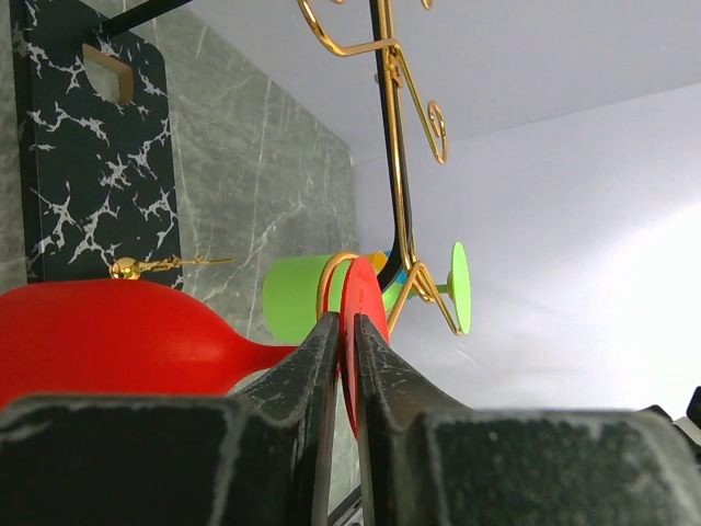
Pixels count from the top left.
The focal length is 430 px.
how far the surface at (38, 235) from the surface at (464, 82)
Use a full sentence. Going straight from the surface at (38, 235) to the surface at (464, 82) covers 26.4 in.
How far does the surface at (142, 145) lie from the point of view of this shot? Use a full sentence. Along the camera's viewing axis, the surface at (142, 145) is 16.2 in out.
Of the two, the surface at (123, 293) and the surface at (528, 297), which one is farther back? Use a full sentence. Measured from the camera, the farther of the surface at (123, 293) and the surface at (528, 297) is the surface at (528, 297).
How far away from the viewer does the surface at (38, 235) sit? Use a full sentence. By my estimate, the surface at (38, 235) is 12.4 in from the camera.
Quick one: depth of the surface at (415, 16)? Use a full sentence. The estimated depth of the surface at (415, 16) from the camera is 22.8 in.
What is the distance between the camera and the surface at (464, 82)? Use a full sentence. The z-distance from the camera to the surface at (464, 82) is 29.0 in.
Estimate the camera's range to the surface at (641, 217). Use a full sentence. The distance between the lens and the surface at (641, 217) is 31.2 in.
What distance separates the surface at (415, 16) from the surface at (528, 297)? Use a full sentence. As the crow flies, the surface at (415, 16) to the surface at (528, 297) is 21.9 in.
